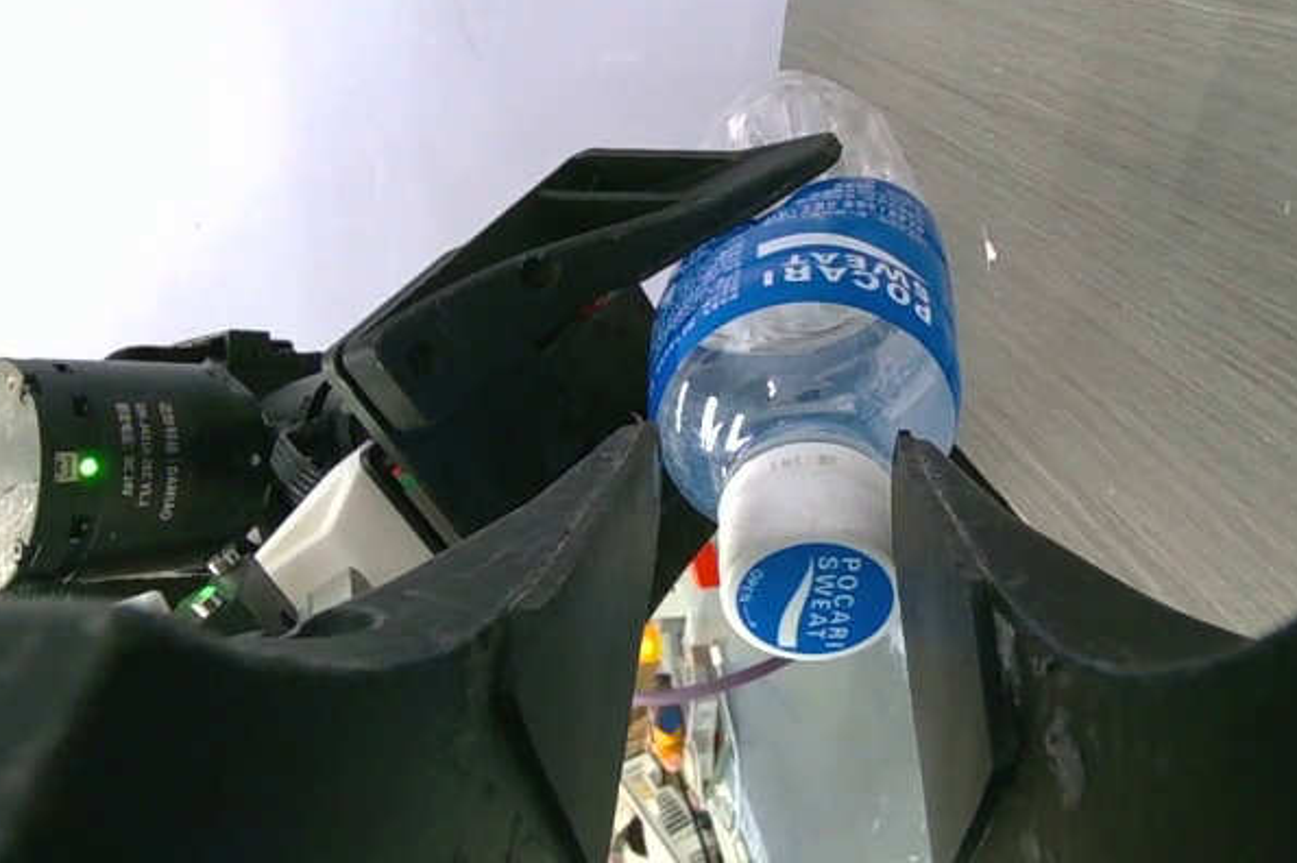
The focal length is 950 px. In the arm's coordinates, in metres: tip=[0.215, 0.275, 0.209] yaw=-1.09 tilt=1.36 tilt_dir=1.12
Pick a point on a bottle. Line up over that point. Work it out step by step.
Bottle: at (807, 330)
Spot straight below the gripper: (781, 449)
Gap right in the image ≈ -0.020 m, after correcting for the viewing angle (in raw pixels, the point is right of the landing spot)
Gap up in the image ≈ 0.020 m
Image right, in the arm's axes = (cos(yaw), sin(yaw)) = (cos(-1.09), sin(-1.09)) = (0.462, -0.887)
Image up, in the arm's axes = (-sin(yaw), cos(yaw)) = (0.887, 0.462)
Move = gap right × image right + gap up × image up = -0.020 × (0.462, -0.887) + 0.020 × (0.887, 0.462) = (0.009, 0.027) m
Goal = tip + move = (0.215, 0.275) + (0.009, 0.027) = (0.224, 0.302) m
Length of the move = √(0.009² + 0.027²) = 0.028 m
Lined up already (within 0.02 m)? 0.028 ≥ 0.02, so no
